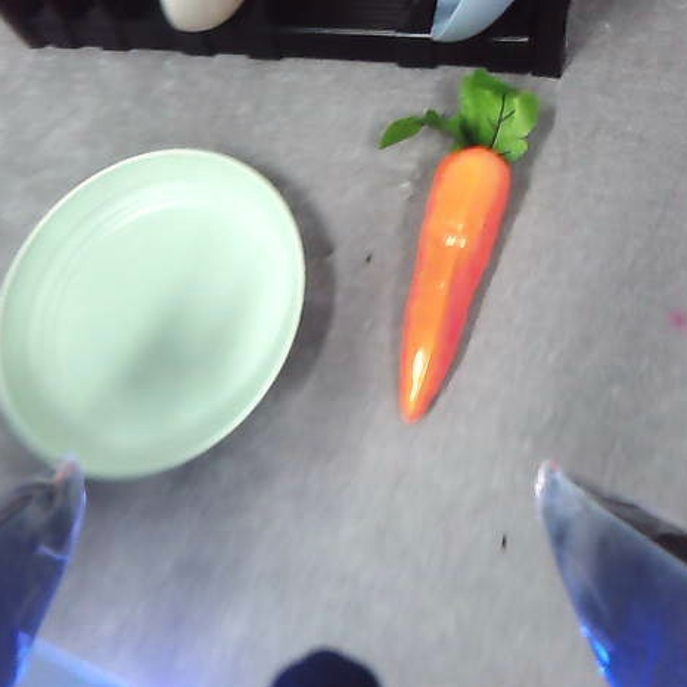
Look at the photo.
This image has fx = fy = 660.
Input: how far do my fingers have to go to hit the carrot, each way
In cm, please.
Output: right 9.4; up 6.0; forward 24.9
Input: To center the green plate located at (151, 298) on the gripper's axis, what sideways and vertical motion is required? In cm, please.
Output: left 9.9; down 4.3
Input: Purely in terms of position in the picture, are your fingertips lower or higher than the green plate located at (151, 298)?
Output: lower
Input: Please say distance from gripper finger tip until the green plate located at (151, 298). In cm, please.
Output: 29.3
